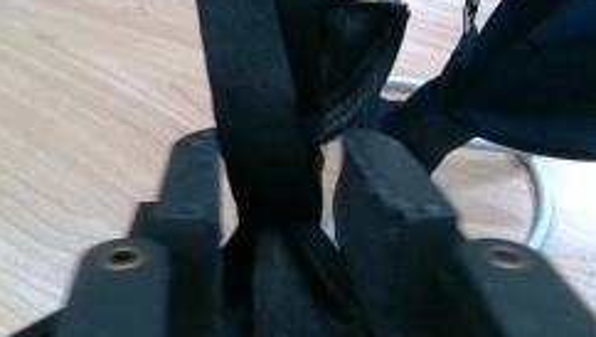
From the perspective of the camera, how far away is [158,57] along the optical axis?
0.32m

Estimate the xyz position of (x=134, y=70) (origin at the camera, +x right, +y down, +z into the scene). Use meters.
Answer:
(-0.098, -0.059, 0.308)

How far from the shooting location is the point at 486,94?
0.14 meters

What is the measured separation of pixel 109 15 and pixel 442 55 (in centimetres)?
21.8

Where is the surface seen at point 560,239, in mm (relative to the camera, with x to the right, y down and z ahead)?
(104, 28, 227)

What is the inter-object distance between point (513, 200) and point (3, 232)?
0.22m

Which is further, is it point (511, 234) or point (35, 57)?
point (35, 57)

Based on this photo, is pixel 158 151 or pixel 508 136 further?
pixel 158 151

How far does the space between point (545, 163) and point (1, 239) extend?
246 mm

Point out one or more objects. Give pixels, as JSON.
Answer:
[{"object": "black strap", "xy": [249, 75]}, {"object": "bow ties", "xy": [584, 60]}]

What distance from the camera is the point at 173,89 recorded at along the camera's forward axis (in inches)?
11.61

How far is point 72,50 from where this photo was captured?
32.4cm

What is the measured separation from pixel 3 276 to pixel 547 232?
221 millimetres

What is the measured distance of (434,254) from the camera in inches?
3.06

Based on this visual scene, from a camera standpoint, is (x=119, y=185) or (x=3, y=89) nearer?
(x=119, y=185)

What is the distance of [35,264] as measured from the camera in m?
0.21

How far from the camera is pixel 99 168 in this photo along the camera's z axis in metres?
0.25

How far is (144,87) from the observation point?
0.30m
